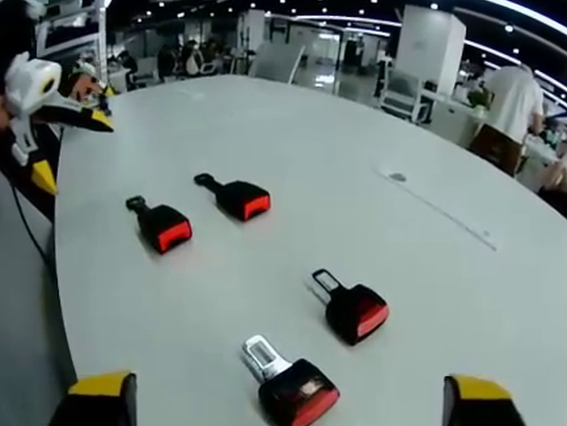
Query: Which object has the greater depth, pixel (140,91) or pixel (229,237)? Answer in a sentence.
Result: Pixel (140,91) is more distant.
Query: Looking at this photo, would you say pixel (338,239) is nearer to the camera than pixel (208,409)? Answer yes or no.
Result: no
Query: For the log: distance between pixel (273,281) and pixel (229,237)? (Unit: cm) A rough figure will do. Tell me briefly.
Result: Somewhere around 9 centimeters.
